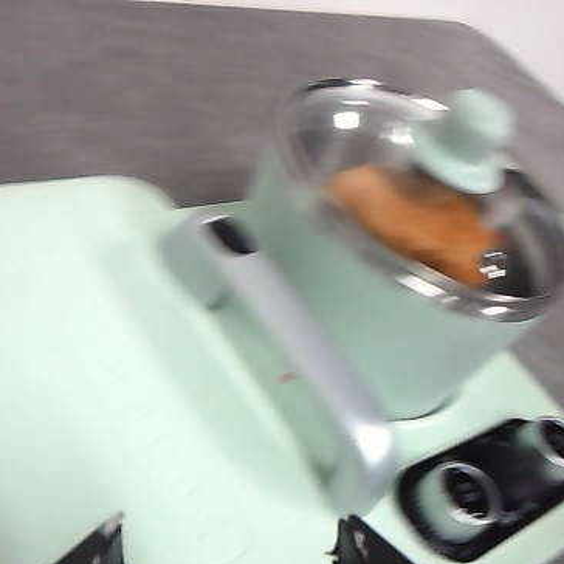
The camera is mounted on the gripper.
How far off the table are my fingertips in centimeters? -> 20.0
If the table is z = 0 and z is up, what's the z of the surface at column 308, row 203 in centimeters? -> 14.1
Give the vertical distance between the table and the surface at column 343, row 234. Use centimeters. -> 14.4
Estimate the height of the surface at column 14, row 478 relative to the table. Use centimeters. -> 8.8
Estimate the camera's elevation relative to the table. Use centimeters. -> 30.6
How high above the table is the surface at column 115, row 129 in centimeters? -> 0.0
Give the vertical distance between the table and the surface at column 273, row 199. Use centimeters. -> 12.6
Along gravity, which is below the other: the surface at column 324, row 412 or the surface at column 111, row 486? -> surface at column 111, row 486
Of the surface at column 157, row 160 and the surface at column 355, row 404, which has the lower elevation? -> surface at column 157, row 160
